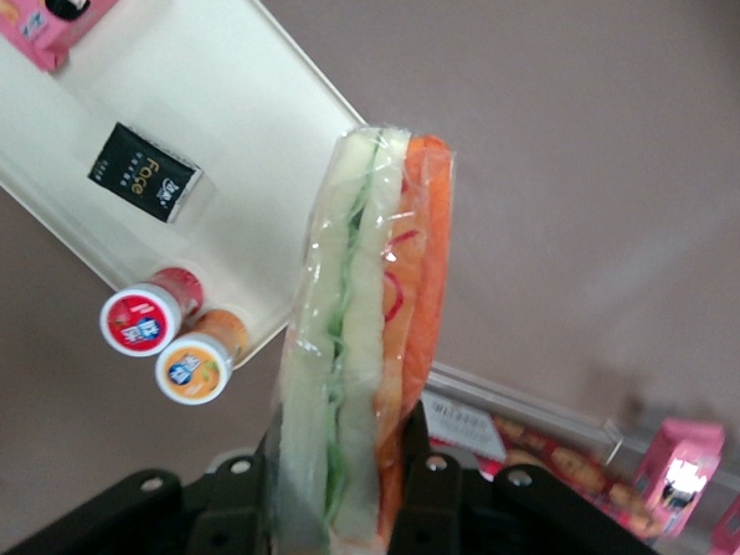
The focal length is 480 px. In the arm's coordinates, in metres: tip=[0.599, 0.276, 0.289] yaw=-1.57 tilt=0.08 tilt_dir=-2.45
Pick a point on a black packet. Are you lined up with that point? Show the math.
Black packet: at (153, 179)
Going straight down, the gripper lands at: (354, 421)
Gap right in the picture ≈ -0.166 m
Gap up in the picture ≈ 0.075 m
Picture right, in the arm's axes = (cos(yaw), sin(yaw)) = (cos(-1.57), sin(-1.57)) = (0.001, -1.000)
Picture up, in the arm's axes = (-sin(yaw), cos(yaw)) = (1.000, 0.001)
Move = gap right · picture right + gap up · picture up = -0.166 · (0.001, -1.000) + 0.075 · (1.000, 0.001) = (0.075, 0.166) m
Goal = tip + move = (0.599, 0.276) + (0.075, 0.166) = (0.674, 0.442) m
Length of the move = √(0.075² + 0.166²) = 0.182 m
Lined up (within 0.02 m)? 0.182 ≥ 0.02, so no
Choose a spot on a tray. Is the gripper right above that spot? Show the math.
Tray: at (186, 63)
Going straight down, the gripper lands at: (354, 421)
Gap right in the picture ≈ -0.140 m
Gap up in the picture ≈ 0.170 m
Picture right, in the arm's axes = (cos(yaw), sin(yaw)) = (cos(-1.57), sin(-1.57)) = (0.001, -1.000)
Picture up, in the arm's axes = (-sin(yaw), cos(yaw)) = (1.000, 0.001)
Move = gap right · picture right + gap up · picture up = -0.140 · (0.001, -1.000) + 0.170 · (1.000, 0.001) = (0.170, 0.140) m
Goal = tip + move = (0.599, 0.276) + (0.170, 0.140) = (0.769, 0.416) m
Length of the move = √(0.170² + 0.140²) = 0.220 m
Lined up (within 0.02 m)? 0.220 ≥ 0.02, so no
